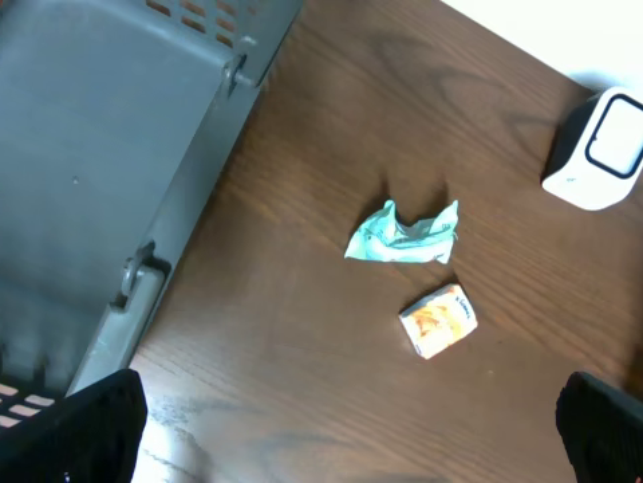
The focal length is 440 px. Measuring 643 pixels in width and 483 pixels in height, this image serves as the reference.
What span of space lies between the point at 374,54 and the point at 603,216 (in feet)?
1.20

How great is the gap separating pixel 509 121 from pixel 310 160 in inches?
10.47

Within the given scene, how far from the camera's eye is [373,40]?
522mm

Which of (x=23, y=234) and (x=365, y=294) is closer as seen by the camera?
(x=23, y=234)

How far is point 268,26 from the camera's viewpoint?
0.29m

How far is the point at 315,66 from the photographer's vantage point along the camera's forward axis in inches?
19.90

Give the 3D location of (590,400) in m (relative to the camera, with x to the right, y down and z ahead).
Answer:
(0.052, 0.031, 0.081)

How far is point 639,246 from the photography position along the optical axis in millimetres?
553

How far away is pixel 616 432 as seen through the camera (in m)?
0.07

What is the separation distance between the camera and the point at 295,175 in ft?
1.59

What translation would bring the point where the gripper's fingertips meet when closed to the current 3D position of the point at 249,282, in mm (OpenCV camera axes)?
(-79, 9, 367)

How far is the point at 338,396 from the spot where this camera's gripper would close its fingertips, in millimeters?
392

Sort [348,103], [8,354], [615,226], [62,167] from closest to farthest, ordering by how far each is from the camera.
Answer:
[8,354]
[62,167]
[348,103]
[615,226]

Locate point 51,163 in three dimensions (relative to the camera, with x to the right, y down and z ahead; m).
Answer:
(-0.249, -0.072, 0.414)

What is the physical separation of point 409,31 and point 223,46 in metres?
0.23

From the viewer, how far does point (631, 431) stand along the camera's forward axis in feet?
0.23

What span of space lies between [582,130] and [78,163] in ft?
1.76

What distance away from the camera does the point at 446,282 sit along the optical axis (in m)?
0.50

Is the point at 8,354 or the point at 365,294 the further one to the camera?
the point at 365,294

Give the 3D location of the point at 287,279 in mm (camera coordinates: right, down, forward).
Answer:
(-36, 41, 470)

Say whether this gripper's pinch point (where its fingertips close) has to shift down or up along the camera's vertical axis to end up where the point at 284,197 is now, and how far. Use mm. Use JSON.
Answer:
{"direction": "up", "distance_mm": 81}

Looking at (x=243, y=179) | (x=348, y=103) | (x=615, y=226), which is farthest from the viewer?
(x=615, y=226)

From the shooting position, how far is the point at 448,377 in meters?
0.49

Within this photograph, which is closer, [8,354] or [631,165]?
[8,354]

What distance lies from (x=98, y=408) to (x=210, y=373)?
380mm

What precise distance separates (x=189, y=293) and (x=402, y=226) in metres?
0.24

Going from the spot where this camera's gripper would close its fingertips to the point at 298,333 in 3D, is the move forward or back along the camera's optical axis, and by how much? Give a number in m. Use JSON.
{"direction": "forward", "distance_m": 0.370}
